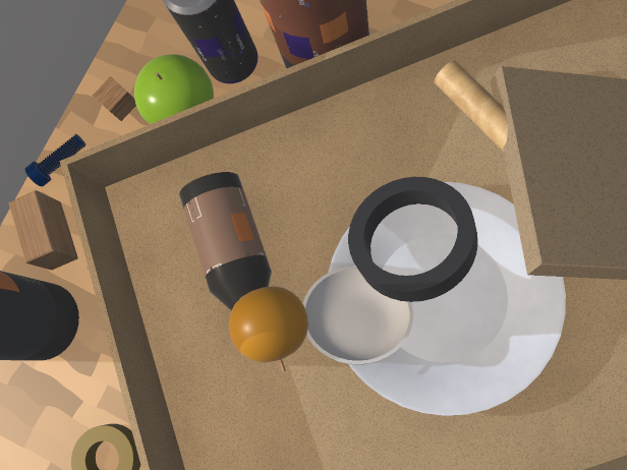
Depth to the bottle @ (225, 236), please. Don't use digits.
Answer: Twenty-one inches.
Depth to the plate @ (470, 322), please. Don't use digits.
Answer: Twenty-one inches.
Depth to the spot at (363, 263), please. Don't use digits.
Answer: Twenty inches.
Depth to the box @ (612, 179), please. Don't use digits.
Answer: Nineteen inches.
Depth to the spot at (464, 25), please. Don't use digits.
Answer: Twenty-two inches.
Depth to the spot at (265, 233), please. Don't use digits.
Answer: Twenty-three inches.
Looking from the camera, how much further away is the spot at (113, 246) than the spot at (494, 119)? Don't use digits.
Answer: Three inches.
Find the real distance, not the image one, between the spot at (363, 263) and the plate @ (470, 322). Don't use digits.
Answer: Four inches.
